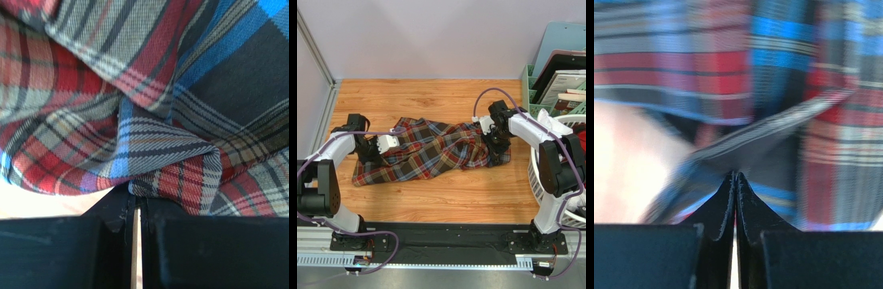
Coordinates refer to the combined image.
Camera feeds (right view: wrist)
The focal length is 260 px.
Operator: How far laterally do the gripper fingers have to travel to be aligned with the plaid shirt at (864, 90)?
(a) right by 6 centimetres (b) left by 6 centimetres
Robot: (a) right by 6 centimetres
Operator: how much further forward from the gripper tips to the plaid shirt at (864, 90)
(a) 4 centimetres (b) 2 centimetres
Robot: (b) 2 centimetres
